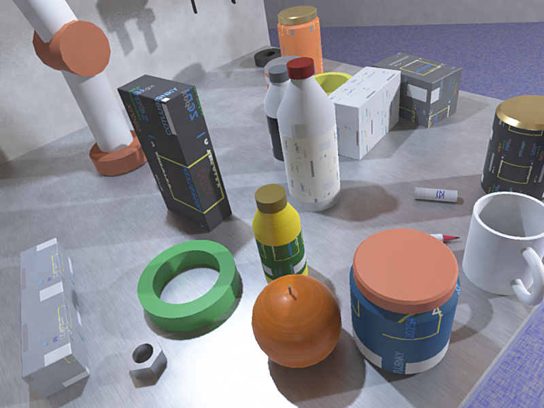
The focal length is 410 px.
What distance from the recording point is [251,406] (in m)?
0.350

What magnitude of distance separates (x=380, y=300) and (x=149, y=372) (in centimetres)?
23.0

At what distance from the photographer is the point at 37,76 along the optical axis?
760mm

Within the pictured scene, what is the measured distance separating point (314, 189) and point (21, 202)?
19.23 inches

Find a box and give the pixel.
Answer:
(366, 109)

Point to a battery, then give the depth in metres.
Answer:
[436, 194], 0.503 metres

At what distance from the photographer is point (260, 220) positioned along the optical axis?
392 mm

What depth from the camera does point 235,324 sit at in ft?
1.370

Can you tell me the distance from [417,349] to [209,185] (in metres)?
0.299

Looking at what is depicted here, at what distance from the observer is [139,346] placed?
1.300 feet

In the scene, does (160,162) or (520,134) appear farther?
(160,162)

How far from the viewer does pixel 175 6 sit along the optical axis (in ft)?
2.866

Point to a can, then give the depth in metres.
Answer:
(516, 148), 0.437 metres

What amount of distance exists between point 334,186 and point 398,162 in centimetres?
12.9

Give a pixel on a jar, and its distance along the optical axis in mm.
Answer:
(403, 299), 292 mm

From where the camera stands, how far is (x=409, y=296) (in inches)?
11.52

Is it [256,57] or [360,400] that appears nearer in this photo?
[360,400]

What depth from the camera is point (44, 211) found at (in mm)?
633

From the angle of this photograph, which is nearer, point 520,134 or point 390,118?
point 520,134

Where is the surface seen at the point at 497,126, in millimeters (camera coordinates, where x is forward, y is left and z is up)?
(449, -249, 85)

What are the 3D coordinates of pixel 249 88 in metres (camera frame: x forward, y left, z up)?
(0.873, 0.048, 0.250)
